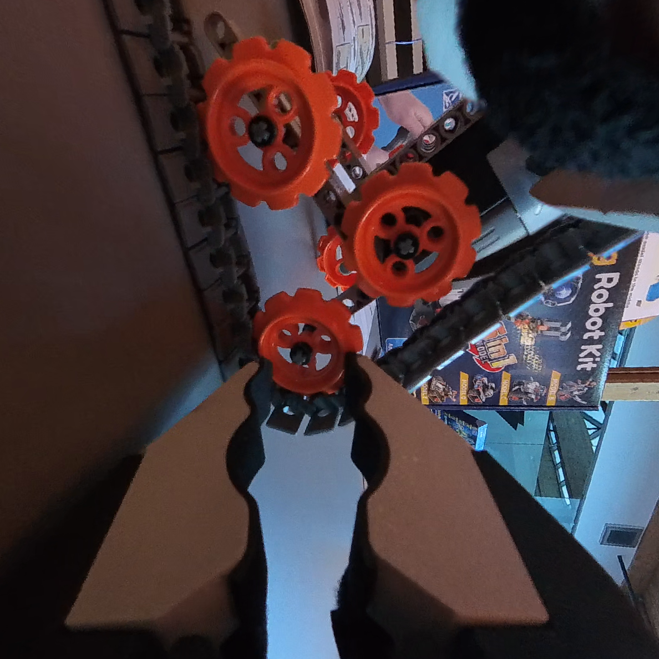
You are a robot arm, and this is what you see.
The camera depth at the small orange wheel @ 304,339 is 14.7cm.
Straight-line distance, the small orange wheel @ 304,339 to pixel 602,468: 569.4cm.
The estimated depth of pixel 114,578 from the camera is 6.2cm.
As far as I can tell, pixel 32,322 is 8.0cm from the camera.
Pixel 615,320 sits 42.6cm from the camera.
Pixel 114,578 and pixel 232,627 sit about 2.1cm from each other.
Pixel 602,468 sits deeper in the scene than pixel 232,627, by 468.7cm.
Pixel 582,320 appears at a camera distance of 43.0cm.
